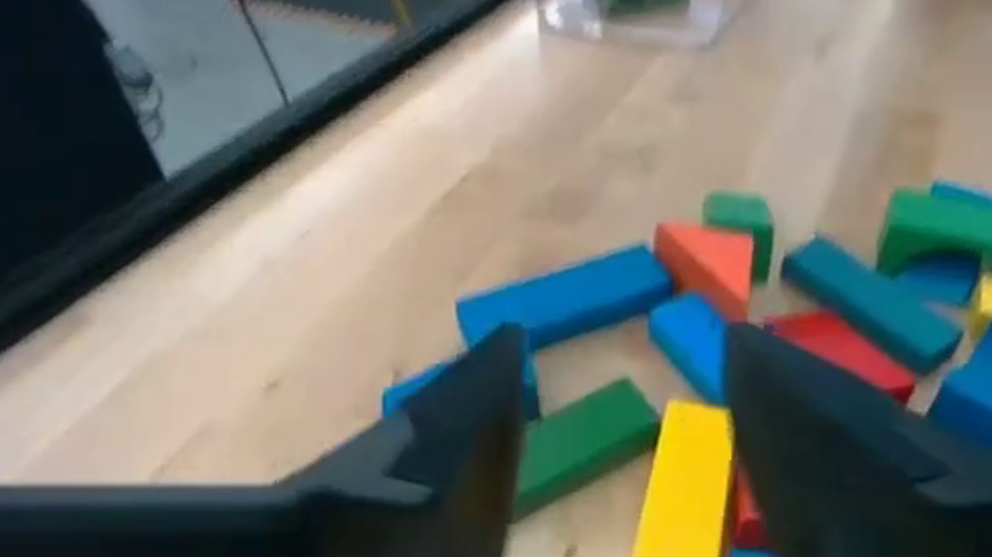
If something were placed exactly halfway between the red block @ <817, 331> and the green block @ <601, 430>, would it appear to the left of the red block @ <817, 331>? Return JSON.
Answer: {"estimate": "yes"}
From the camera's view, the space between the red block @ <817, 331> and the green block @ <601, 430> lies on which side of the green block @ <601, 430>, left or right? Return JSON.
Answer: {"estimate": "right"}
